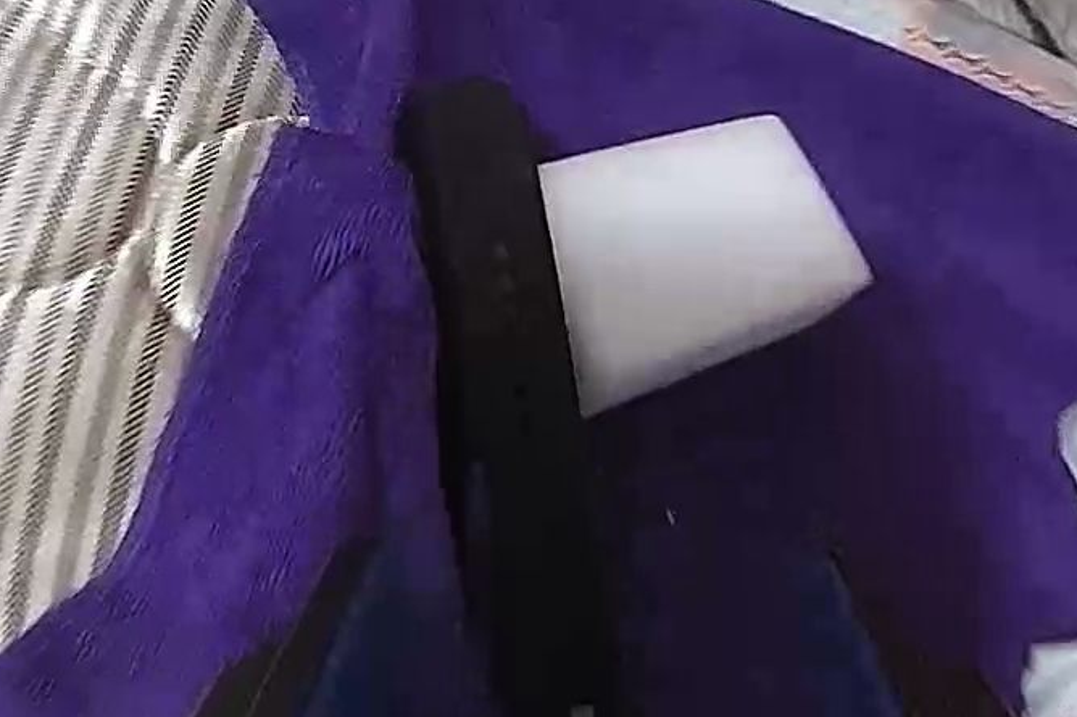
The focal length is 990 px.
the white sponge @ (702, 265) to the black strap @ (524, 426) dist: 5.6 cm
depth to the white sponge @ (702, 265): 21.5 cm
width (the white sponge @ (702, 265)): 5.4 cm
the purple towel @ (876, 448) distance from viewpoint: 25.3 cm
